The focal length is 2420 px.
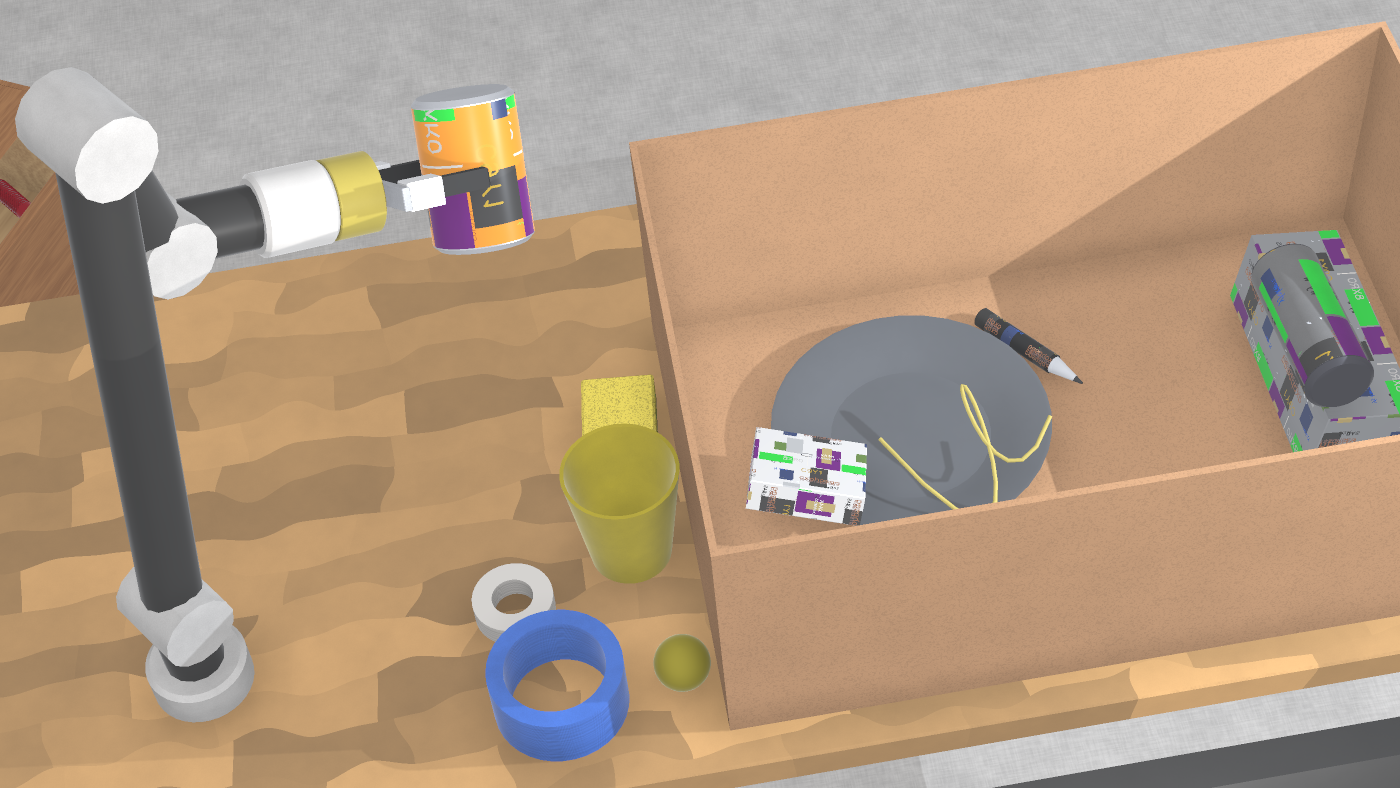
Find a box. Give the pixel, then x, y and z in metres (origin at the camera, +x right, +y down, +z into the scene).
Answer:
(807,476), at (0.082, 0.063, 1.846)

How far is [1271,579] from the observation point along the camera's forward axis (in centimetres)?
174.0

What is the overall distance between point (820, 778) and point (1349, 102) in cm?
106.0

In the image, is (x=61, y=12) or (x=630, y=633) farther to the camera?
(x=61, y=12)

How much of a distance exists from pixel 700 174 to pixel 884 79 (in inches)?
60.20

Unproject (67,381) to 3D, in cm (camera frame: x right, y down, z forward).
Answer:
(-53.4, -1.1, 204.3)

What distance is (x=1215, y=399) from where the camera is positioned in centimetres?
194.3

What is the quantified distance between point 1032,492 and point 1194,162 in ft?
1.025

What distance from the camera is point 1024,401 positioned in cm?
193.6

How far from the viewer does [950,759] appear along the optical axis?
2685 mm

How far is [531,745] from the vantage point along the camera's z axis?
5.788 ft

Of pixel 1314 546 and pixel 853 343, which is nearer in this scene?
pixel 1314 546

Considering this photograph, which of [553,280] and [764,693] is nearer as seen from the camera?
[764,693]

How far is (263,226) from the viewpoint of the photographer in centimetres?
164.2

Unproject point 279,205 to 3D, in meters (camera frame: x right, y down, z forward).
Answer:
(-0.285, -0.128, 1.638)

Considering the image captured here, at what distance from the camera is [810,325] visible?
6.633 feet

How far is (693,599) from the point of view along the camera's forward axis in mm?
1858

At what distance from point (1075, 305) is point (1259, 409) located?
7.07 inches
